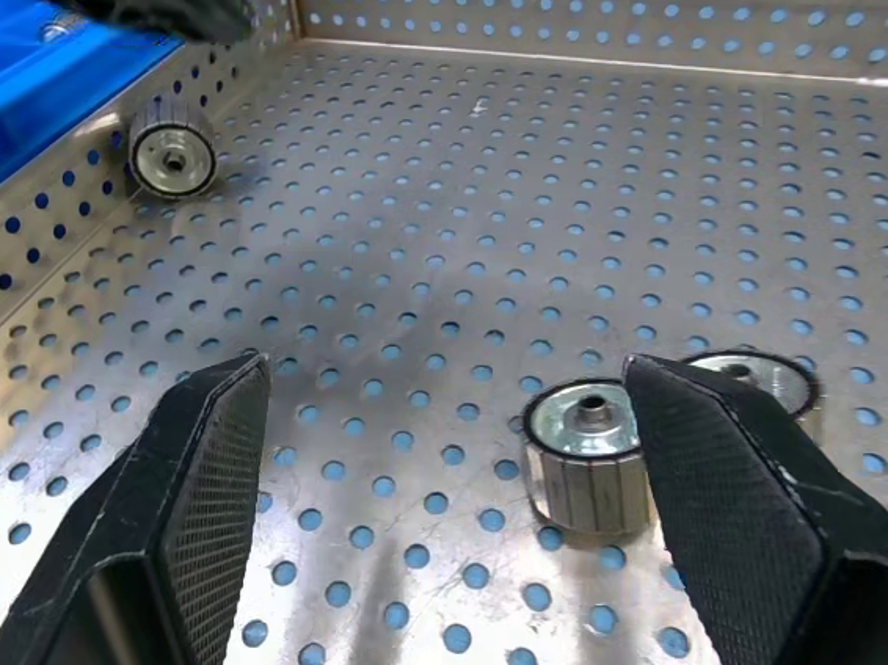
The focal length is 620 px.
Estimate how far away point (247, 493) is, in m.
0.087
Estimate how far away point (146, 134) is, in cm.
26.5
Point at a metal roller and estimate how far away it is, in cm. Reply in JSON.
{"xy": [585, 477], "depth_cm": 13.8}
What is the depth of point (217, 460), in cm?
7.5
